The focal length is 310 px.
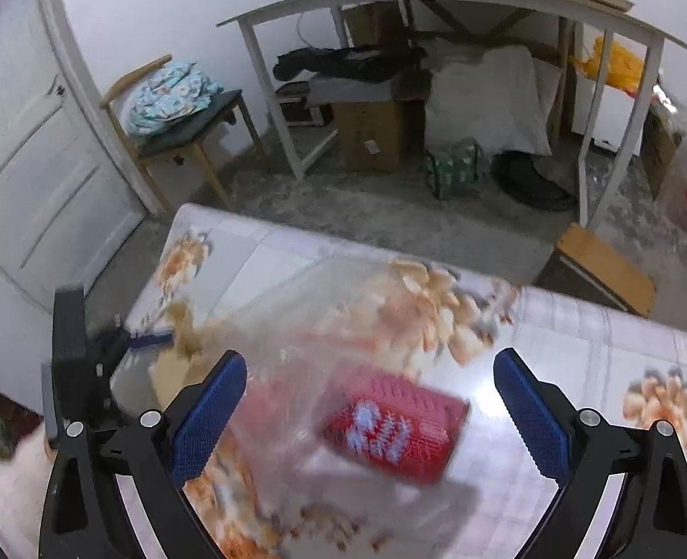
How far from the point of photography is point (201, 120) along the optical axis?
3.149ft

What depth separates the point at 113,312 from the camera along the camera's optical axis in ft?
3.520

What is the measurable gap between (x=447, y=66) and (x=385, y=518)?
146.7cm

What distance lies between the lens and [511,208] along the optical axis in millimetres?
961

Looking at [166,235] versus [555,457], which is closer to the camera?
[555,457]

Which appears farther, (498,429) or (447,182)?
(447,182)

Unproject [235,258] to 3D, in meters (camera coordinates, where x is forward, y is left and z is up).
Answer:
(0.375, 0.136, 0.027)

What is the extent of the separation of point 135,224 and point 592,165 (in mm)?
2340

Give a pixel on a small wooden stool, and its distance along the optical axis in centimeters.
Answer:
(608, 266), 55.0 centimeters

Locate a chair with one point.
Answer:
(182,134)

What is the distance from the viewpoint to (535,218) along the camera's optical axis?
0.918 metres

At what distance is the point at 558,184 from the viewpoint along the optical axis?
3.288 feet

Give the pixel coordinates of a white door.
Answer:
[19,141]

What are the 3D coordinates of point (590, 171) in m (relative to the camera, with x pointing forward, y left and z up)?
(1.010, -1.102, 0.492)

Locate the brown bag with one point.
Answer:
[179,366]

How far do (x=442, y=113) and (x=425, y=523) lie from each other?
4.434 ft

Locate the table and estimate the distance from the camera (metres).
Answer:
(588, 391), 0.206 metres

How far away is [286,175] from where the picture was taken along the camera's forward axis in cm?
132.2

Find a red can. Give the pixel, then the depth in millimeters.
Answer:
(398, 431), 191 millimeters

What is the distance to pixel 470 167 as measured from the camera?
0.976 metres

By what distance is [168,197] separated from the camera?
4.143 feet

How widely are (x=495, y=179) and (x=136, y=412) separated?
49.67 inches

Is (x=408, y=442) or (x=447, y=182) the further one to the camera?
(x=447, y=182)
